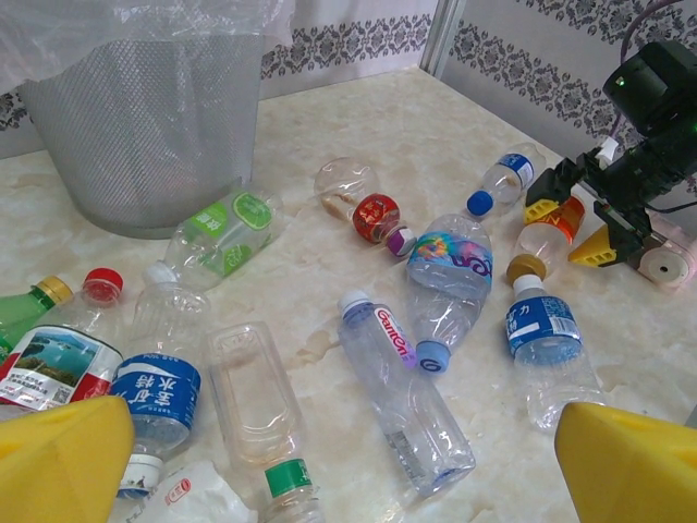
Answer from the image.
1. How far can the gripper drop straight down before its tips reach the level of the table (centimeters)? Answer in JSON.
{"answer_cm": 26.9}
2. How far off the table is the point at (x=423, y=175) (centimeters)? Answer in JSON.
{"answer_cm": 0.0}
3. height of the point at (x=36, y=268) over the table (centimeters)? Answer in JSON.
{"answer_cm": 0.0}
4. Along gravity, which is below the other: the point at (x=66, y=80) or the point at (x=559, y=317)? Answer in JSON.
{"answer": "point at (x=559, y=317)"}
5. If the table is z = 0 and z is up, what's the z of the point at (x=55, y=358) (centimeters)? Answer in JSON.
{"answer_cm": 5.8}
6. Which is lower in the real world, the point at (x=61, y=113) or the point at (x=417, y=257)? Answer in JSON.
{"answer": "point at (x=417, y=257)"}
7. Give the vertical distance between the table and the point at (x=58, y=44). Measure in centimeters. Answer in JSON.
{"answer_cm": 21.3}
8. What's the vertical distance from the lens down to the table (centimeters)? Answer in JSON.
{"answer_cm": 36.1}
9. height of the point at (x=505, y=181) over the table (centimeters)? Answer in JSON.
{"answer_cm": 4.4}
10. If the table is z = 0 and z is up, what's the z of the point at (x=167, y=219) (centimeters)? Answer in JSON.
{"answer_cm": 2.7}
